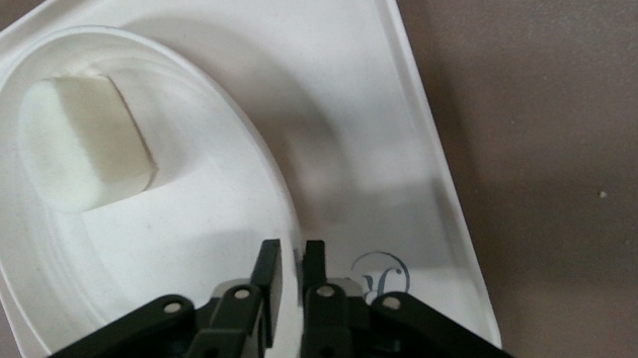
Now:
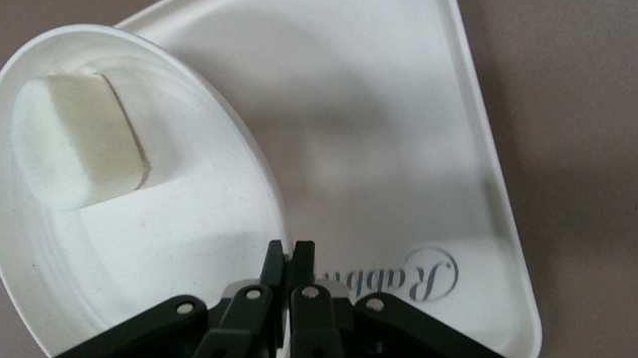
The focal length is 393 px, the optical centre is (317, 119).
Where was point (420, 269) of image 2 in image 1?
[368, 277]
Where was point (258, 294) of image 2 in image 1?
on the gripper
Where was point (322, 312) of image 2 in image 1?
on the gripper
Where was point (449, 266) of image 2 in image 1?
[399, 271]
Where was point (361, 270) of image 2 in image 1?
hidden
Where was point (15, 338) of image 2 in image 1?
out of view
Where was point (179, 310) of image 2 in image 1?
on the gripper
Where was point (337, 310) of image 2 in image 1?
on the gripper
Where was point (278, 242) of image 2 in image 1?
on the gripper
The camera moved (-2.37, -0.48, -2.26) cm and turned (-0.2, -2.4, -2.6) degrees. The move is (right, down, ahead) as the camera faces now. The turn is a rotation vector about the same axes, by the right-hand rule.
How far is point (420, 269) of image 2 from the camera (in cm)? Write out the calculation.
Same point in image 1: (368, 277)
Lens distortion: small
With the camera's turn undone = (368, 277) rotated by (0.2, 2.4, 2.6) degrees = (378, 279)
Disparity in x = 378 - 420 = -42 px
Pixels from centre = 378 - 317 = 61 px
Depth = (focal length * move right - pixels from centre * move ahead) / disparity = (393 * (-2.37) - 61 * (-2.26)) / (-42) = (-931.41 - (-137.86)) / (-42) = -793.55 / (-42) = 18.9 cm
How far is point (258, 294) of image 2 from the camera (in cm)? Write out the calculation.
Same point in image 1: it moves with the camera, so can't triangulate
Depth by eye ≈ 11.7 cm
